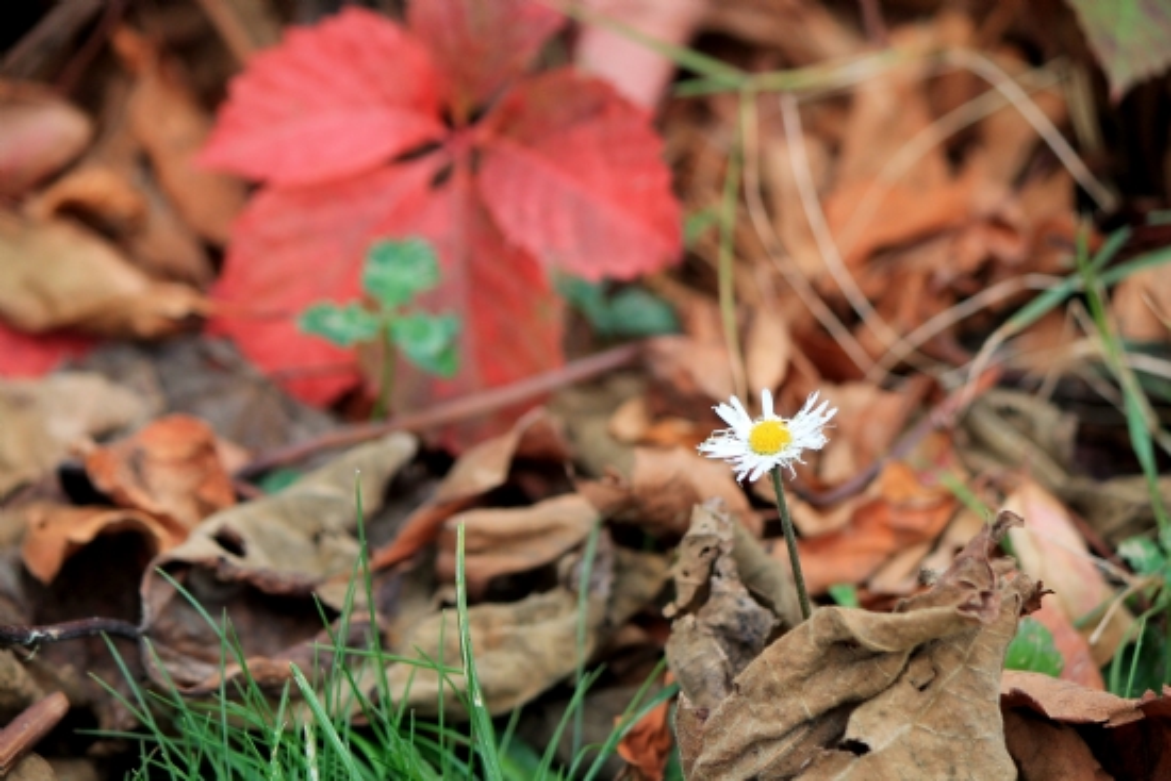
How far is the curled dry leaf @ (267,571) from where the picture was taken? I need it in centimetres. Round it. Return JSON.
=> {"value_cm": 24}
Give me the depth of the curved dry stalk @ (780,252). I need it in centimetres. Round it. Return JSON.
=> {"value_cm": 33}
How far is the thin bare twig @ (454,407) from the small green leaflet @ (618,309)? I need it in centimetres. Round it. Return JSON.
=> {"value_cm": 4}
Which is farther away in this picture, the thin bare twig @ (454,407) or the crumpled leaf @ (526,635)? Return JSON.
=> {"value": "thin bare twig"}
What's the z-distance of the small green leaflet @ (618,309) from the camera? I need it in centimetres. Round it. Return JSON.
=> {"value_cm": 31}
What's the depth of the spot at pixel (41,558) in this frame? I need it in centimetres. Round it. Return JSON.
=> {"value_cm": 24}
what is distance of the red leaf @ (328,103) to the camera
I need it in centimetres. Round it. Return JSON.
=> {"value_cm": 29}
